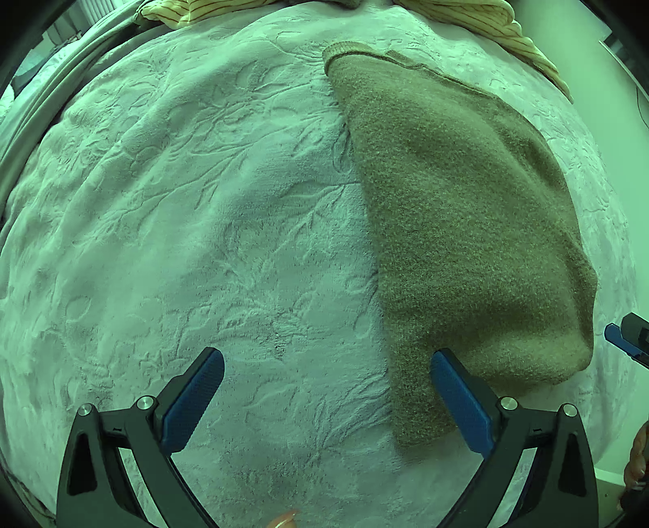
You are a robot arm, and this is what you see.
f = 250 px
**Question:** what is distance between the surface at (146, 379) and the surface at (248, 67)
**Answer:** 0.524 metres

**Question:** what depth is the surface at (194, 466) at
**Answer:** 0.228 metres

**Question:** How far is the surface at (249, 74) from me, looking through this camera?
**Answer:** 0.318 metres

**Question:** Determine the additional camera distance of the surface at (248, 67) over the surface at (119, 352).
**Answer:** 0.075 metres

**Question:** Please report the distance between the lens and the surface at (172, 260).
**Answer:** 0.275 metres

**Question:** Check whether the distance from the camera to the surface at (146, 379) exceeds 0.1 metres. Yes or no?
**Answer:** Yes

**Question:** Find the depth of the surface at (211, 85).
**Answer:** 0.308 metres

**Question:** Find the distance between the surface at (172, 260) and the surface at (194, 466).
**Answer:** 0.279 metres

